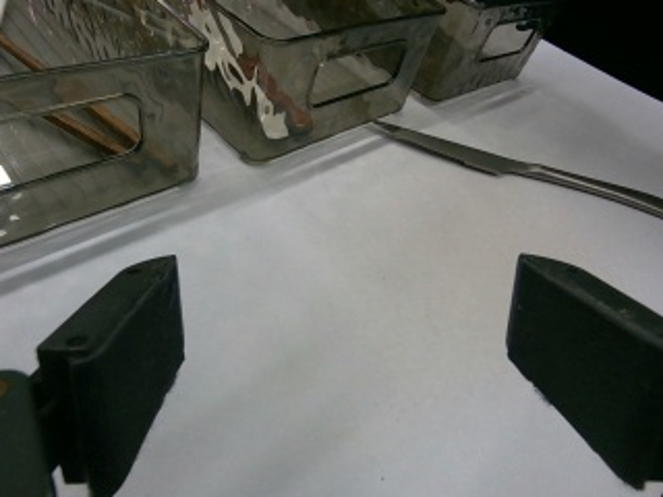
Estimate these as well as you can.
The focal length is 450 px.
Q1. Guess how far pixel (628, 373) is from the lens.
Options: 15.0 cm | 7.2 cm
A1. 7.2 cm

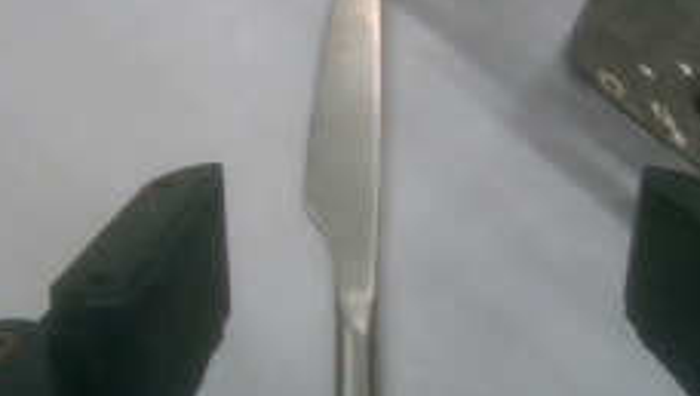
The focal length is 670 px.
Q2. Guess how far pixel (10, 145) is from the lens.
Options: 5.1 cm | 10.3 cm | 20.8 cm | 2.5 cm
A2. 20.8 cm

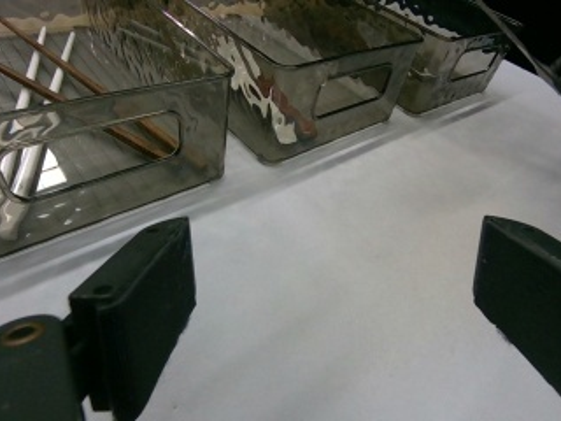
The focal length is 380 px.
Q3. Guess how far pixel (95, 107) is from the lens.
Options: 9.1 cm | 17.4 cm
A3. 17.4 cm

